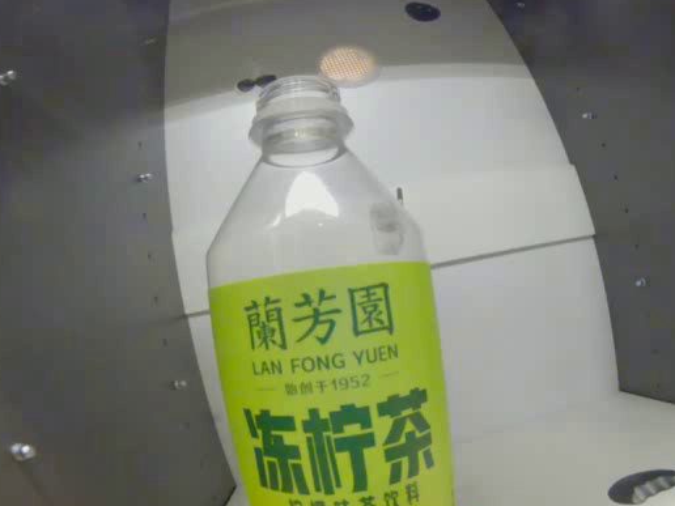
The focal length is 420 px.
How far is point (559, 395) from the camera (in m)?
0.35
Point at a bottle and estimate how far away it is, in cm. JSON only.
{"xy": [334, 375], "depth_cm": 8.9}
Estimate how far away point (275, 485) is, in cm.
9.4
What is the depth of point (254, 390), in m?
0.09
